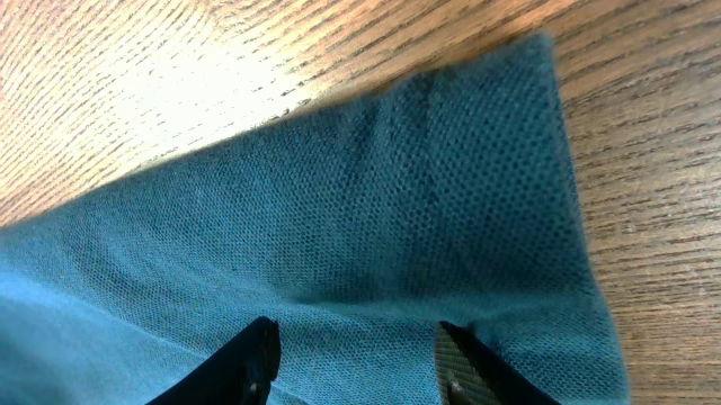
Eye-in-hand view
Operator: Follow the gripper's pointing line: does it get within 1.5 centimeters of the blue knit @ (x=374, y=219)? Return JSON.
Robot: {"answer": false}
